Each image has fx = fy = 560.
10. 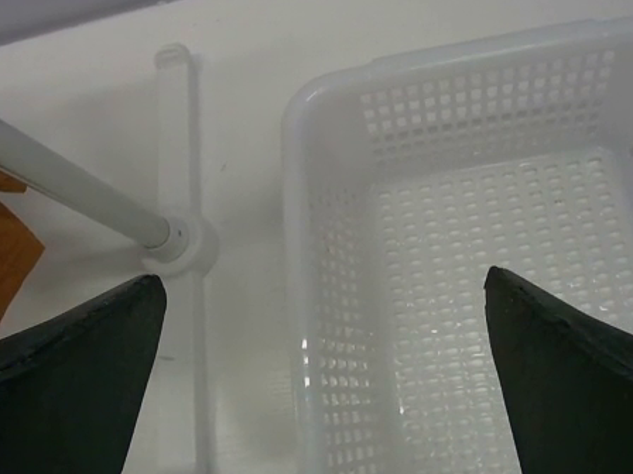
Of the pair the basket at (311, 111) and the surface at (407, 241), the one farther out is the surface at (407, 241).
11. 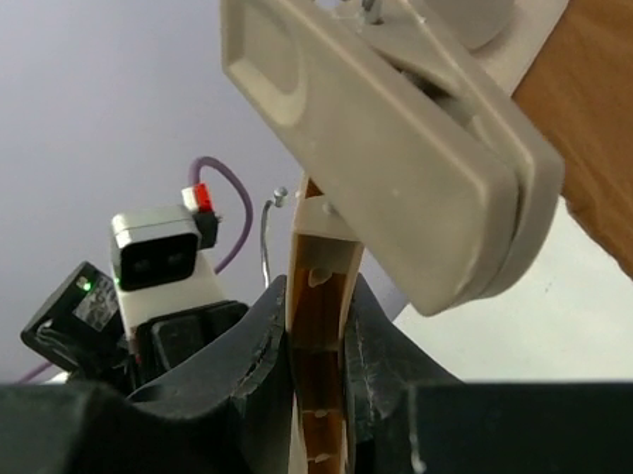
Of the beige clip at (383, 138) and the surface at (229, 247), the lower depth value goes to the beige clip at (383, 138).
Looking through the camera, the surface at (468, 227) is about 6.2 centimeters away.
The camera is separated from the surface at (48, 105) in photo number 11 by 67.7 centimeters.
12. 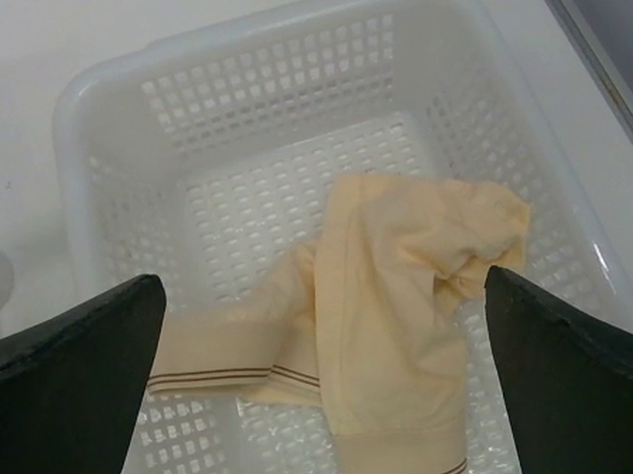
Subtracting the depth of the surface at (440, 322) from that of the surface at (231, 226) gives 7.9 centimeters.
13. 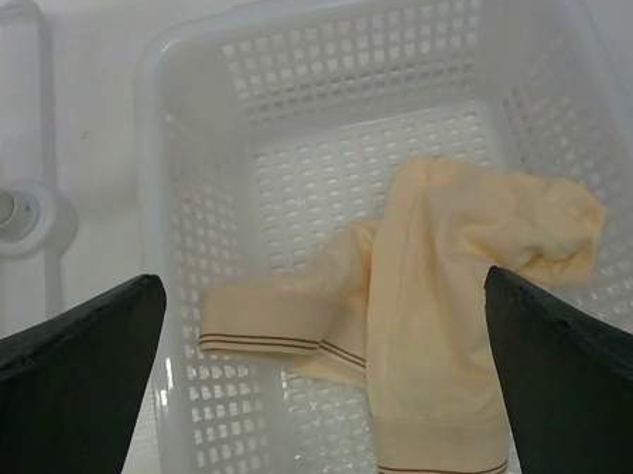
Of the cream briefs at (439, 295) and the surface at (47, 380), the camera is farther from the cream briefs at (439, 295).
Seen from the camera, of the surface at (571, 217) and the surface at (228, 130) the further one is the surface at (228, 130).
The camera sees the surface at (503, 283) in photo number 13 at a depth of 13.2 centimeters.
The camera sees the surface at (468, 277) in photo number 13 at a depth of 31.3 centimeters.
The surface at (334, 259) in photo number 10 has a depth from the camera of 35.7 centimeters.
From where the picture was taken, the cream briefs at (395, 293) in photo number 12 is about 32.6 centimeters away.
